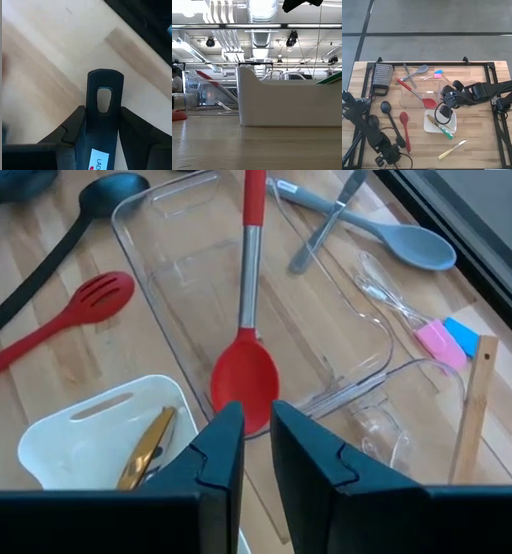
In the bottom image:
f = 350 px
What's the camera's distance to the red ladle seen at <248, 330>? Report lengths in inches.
14.6 inches
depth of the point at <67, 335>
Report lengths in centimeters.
37.6 centimeters
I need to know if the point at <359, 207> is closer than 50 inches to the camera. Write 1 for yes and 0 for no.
1
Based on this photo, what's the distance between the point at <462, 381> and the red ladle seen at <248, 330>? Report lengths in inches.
9.8 inches
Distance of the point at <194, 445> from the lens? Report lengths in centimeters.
7.5 centimeters
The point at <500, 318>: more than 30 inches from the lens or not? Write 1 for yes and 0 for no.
0
